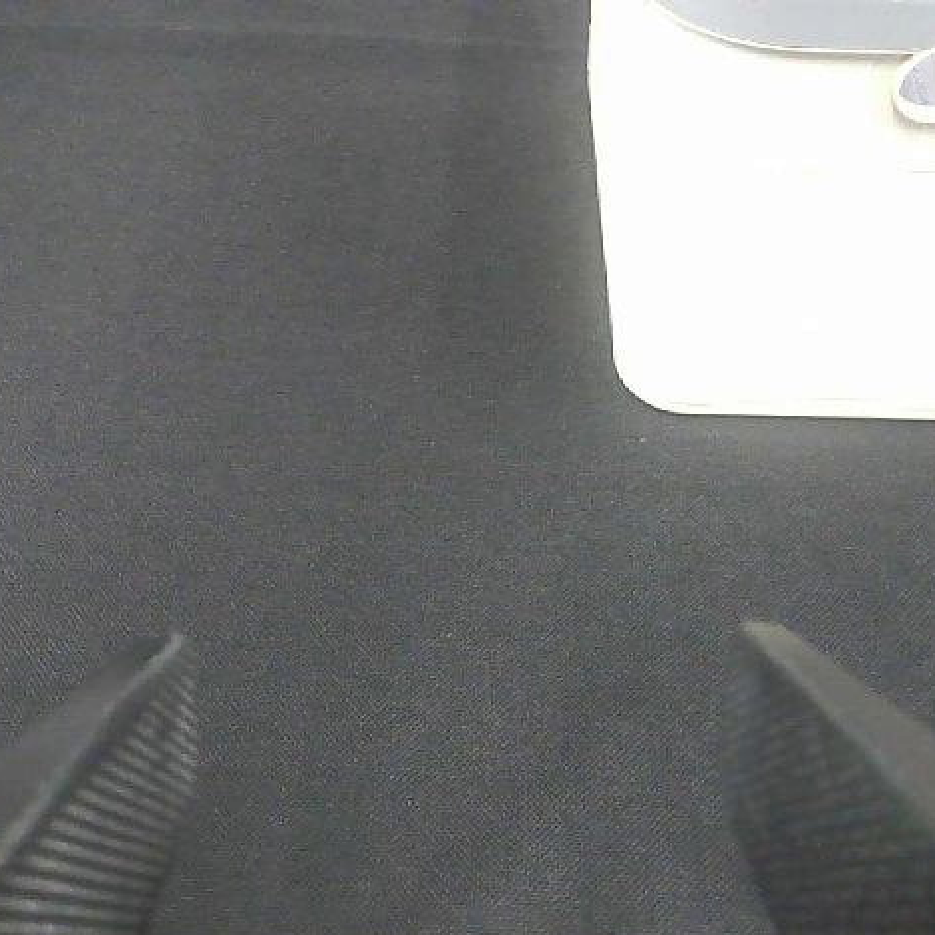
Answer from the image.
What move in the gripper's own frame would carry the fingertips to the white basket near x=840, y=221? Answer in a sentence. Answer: To bring the fingertips to the white basket near x=840, y=221, the gripper must move 14.8 centimeters to the right, 1.7 centimeters up and 26.8 centimeters forward.
